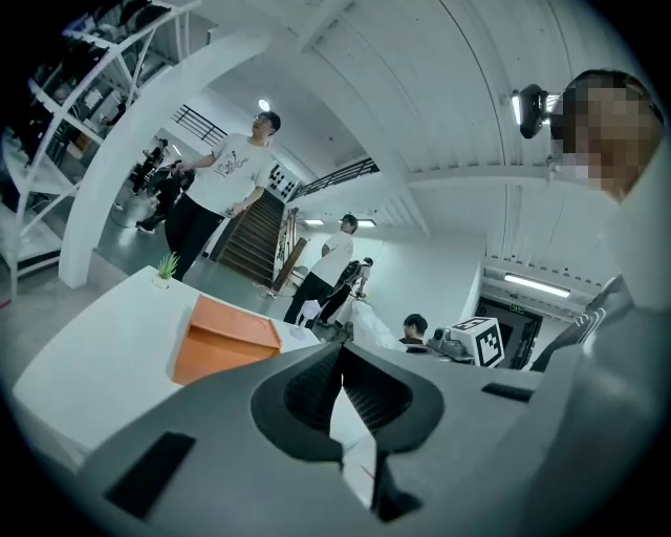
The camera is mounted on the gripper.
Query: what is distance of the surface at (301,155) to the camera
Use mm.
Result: About 6083 mm
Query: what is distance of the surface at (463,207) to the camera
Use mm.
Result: About 1816 mm
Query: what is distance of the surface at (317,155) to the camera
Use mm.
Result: About 5814 mm
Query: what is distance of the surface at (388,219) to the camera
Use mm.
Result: About 3309 mm
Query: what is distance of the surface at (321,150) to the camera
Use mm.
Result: About 5487 mm
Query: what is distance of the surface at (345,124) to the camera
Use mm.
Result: About 1384 mm
